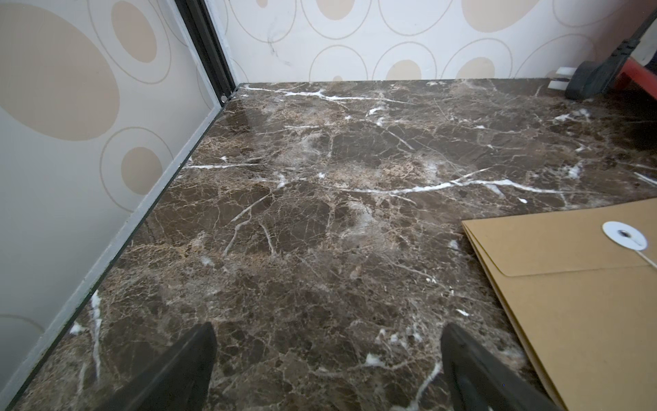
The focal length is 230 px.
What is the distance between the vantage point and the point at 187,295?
0.182m

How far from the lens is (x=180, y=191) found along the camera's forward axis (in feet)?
0.829

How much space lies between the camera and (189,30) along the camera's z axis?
1.168ft

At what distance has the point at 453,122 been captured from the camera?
0.282 meters

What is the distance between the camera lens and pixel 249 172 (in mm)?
261

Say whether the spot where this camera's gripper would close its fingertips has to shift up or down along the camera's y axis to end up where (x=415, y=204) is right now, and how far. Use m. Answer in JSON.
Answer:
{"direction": "up", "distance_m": 0.051}

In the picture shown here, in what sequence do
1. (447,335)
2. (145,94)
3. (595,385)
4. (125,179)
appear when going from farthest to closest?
(145,94), (125,179), (595,385), (447,335)

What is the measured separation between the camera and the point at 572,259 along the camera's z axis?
16.8 cm

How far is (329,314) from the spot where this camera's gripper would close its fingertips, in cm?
7.3

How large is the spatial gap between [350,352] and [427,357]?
49mm

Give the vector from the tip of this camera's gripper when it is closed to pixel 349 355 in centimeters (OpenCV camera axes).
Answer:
(1.6, 4.0, 5.3)

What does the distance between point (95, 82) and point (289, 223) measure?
25.5 centimetres

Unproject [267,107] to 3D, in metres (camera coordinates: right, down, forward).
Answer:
(-0.087, -0.138, 0.344)

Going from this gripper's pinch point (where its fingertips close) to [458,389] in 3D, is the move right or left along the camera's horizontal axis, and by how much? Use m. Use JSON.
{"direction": "right", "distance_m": 0.048}

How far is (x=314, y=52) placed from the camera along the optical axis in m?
0.385

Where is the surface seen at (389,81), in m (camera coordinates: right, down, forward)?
(0.100, -0.180, 0.356)

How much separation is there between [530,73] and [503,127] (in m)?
0.184

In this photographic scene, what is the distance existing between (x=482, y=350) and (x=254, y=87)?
421 mm

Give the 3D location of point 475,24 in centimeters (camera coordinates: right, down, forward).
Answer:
(21.6, -24.4, 33.1)

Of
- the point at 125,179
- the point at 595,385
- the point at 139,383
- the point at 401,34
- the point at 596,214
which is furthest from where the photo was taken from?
the point at 401,34

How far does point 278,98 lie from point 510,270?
0.343 meters

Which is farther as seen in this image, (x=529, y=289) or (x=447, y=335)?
(x=529, y=289)

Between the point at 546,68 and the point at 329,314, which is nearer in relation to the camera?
the point at 329,314

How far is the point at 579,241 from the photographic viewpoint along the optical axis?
17.6 cm

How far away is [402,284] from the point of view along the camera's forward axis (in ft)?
0.565

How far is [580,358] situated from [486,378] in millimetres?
133

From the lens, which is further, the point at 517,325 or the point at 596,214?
the point at 596,214
